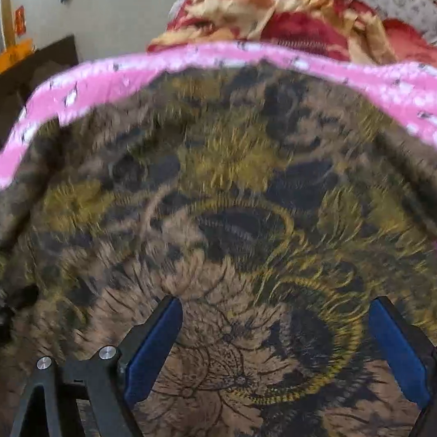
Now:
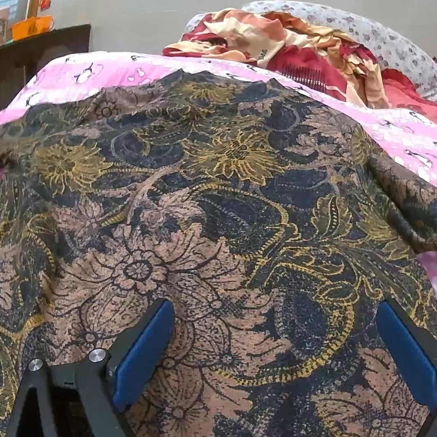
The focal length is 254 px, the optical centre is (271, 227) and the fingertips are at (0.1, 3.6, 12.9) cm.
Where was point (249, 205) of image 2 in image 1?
[252, 216]
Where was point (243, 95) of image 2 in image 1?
[234, 85]
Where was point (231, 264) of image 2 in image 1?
[237, 285]
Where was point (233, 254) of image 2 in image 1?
[239, 273]
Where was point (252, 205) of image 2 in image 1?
[255, 215]
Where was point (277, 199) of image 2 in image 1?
[280, 204]
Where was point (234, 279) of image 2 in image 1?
[242, 301]
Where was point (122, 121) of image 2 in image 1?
[116, 142]
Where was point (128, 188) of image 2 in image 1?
[132, 220]
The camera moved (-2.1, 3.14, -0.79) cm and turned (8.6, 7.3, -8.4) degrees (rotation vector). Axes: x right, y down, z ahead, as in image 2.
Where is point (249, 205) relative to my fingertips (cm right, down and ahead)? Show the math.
Same point in image 1: (252, 216)
Lens distortion: small
With the camera's turn undone = (252, 216) rotated by (-8.6, -7.3, 8.4) degrees = (218, 249)
Shift in y = 249 - 205 = 44 px
Pixels from centre = 249 - 227 = 22 px
Depth = (focal length * move down - pixels from centre * move ahead) / shift = (254 * 3.14 - 22 * (-0.79)) / 44 = (797.56 - (-17.38)) / 44 = 814.94 / 44 = 18.5 cm
Right of the camera = (x - centre x) * depth / focal length = (249 - 271) * 18.5 / 254 = -1.6 cm
Down from the camera = (y - centre y) * depth / focal length = (205 - 227) * 18.5 / 254 = -1.6 cm
From the fingertips = (right, down, depth) - fingertips = (-1.6, -1.6, 18.5) - (0.1, 3.6, 12.9) = (-1.7, -5.2, 5.6) cm
Between the fingers? no
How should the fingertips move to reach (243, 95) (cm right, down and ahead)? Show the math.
Same point in image 1: (234, 85)
Lens distortion: too large to triangulate
Depth by eye ≈ 27.9 cm
Right of the camera ≈ -3.4 cm
Down from the camera ≈ -16.0 cm
From the fingertips = (right, down, depth) - fingertips = (-3.4, -16.0, 27.9) - (0.1, 3.6, 12.9) = (-3.5, -19.6, 15.0) cm
Between the fingers? no
